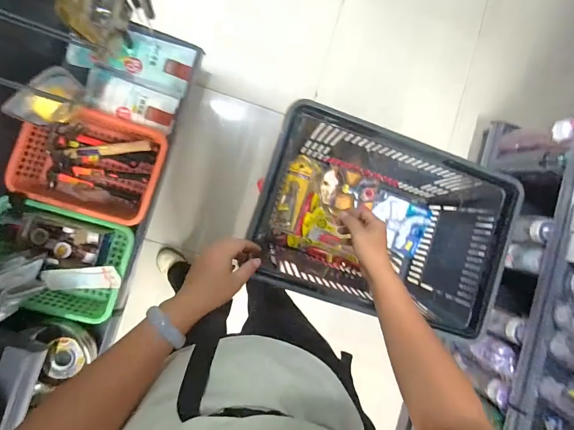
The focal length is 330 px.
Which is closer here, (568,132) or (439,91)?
(568,132)

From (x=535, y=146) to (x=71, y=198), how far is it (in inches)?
56.69

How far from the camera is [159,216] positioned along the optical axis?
3.876ft

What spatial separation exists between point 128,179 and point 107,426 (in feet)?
2.63

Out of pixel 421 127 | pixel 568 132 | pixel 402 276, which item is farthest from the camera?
pixel 421 127

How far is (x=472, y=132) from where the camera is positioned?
1.28 meters

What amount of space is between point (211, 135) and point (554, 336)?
46.08 inches

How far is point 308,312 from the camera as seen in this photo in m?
0.80

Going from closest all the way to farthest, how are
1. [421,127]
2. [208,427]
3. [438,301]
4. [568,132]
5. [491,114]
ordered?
[208,427] < [438,301] < [568,132] < [491,114] < [421,127]

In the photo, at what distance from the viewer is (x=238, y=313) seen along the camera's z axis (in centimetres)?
105.4

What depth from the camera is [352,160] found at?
0.80 metres

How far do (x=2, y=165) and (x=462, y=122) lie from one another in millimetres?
1540

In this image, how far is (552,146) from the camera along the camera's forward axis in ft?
3.19

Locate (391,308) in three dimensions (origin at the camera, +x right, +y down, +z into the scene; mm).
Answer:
(142, 125, 454)

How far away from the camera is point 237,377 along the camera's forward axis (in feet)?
1.24

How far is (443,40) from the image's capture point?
4.106 feet

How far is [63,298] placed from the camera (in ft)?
3.19

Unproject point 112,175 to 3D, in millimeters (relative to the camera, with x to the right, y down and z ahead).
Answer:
(-521, -121, 1003)

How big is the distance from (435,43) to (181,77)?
0.99m

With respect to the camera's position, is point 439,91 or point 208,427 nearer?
point 208,427

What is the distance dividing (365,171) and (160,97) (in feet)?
2.12

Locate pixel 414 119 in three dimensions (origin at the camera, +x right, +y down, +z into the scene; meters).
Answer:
(0.557, -0.419, 1.411)

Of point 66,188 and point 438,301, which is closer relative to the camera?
point 438,301
